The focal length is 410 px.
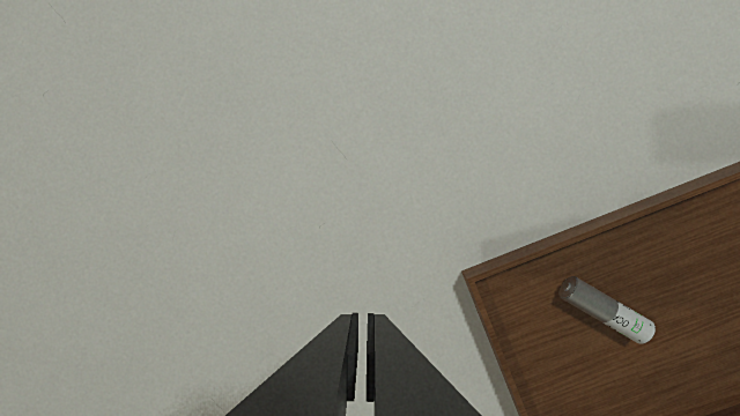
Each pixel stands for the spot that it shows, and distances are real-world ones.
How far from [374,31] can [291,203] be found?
0.341 feet

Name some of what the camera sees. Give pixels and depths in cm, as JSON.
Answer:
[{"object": "battery", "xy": [607, 310], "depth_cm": 21.6}, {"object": "tray", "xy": [645, 276], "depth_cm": 22.8}]

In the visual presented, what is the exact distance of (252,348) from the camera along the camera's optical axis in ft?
0.79

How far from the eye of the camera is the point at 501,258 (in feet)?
0.74

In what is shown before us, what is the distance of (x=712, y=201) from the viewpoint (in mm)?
223

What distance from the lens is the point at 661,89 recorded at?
0.720ft

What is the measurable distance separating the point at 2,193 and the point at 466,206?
0.866 ft

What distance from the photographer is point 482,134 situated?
224 millimetres

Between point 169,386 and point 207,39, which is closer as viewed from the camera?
point 207,39

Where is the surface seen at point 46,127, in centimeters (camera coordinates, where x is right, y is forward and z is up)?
(-18.1, 22.7, 4.5)

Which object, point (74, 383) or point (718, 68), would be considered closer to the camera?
point (718, 68)

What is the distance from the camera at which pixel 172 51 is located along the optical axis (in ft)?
0.73

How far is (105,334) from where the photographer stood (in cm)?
24.1

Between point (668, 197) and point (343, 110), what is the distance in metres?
0.18

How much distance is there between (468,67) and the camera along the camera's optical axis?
22.0 cm

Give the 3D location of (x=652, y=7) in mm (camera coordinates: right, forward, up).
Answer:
(149, 215, 106)

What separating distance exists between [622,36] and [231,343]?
277mm
